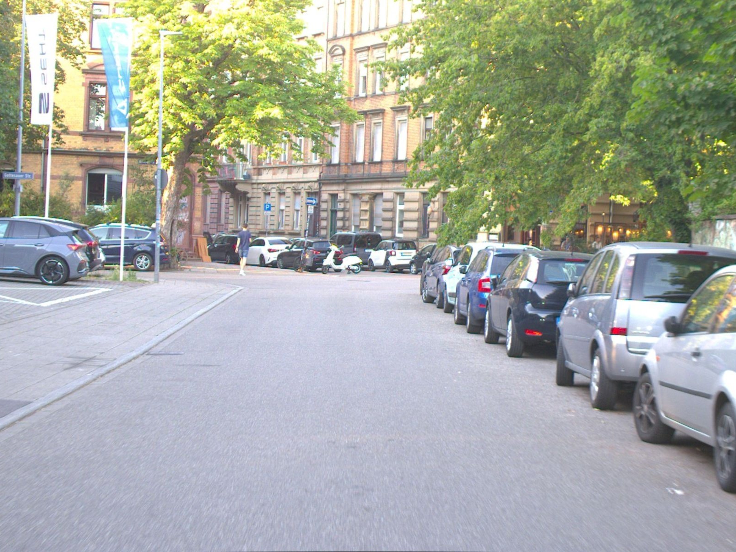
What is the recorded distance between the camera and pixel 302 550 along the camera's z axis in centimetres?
768

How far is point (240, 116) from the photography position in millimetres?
56648

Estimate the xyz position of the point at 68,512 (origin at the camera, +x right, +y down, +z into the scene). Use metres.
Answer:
(-1.63, 1.28, 8.56)

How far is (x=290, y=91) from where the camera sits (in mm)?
56372

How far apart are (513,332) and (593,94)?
32.6 ft

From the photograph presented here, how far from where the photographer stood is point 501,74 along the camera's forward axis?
33483mm

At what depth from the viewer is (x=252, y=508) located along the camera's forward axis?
343 inches

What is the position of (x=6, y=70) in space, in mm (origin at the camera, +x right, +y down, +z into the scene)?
(-10679, -6018, 46365)

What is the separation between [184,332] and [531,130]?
12592 millimetres

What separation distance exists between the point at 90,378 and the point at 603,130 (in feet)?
65.8

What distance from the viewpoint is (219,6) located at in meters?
59.7

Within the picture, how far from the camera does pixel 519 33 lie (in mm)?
31203

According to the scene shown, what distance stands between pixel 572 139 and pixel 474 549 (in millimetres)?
24347

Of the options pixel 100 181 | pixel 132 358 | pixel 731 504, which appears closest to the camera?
pixel 731 504

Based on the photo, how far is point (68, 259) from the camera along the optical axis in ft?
124

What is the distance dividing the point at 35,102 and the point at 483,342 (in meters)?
26.5

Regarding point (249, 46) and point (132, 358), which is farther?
point (249, 46)

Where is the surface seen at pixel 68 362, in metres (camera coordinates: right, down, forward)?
(-3.45, 0.99, 18.12)

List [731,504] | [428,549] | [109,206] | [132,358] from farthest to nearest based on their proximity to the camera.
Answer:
[109,206] > [132,358] > [731,504] > [428,549]

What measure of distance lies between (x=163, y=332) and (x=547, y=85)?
13.2 m

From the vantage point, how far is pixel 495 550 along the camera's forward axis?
772 cm

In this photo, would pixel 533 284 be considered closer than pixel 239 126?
Yes
